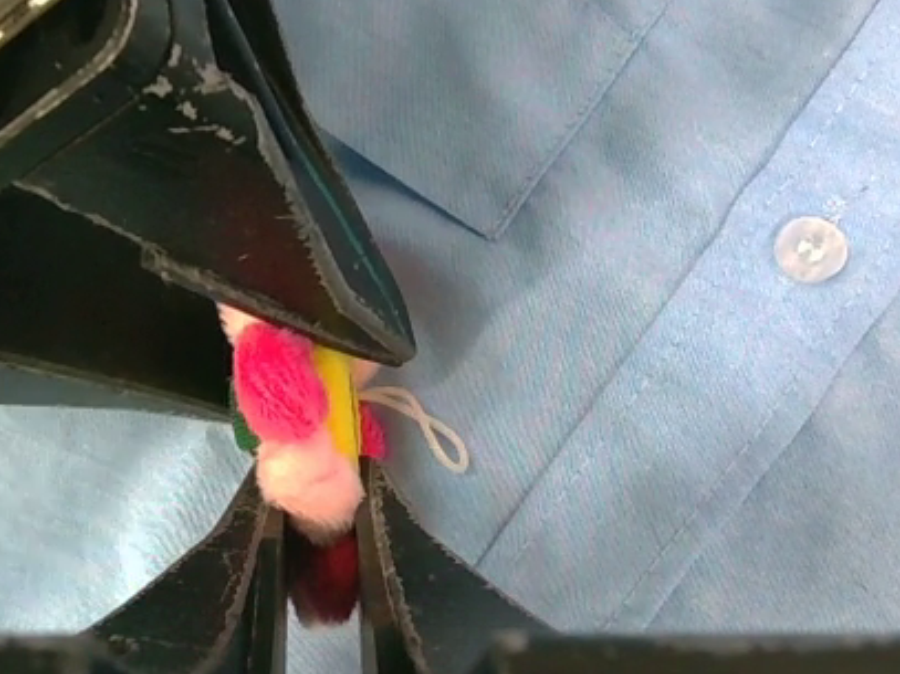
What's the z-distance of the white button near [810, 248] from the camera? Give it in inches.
5.7 in
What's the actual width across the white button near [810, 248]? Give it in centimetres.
1.2 cm
